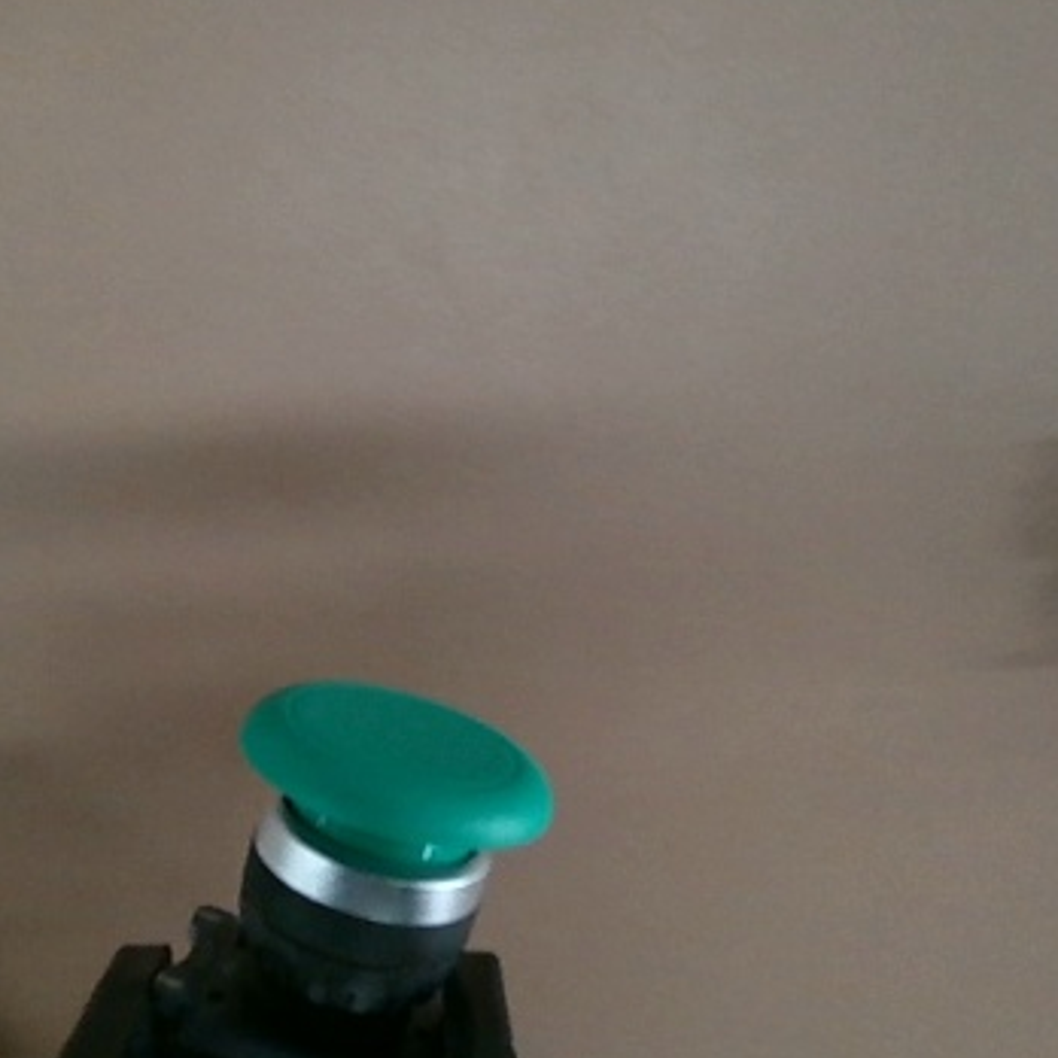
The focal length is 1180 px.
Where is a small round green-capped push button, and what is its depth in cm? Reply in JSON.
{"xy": [399, 785], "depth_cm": 14.4}
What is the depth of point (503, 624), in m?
0.400
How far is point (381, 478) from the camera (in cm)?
38.8
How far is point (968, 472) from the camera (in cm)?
38.9
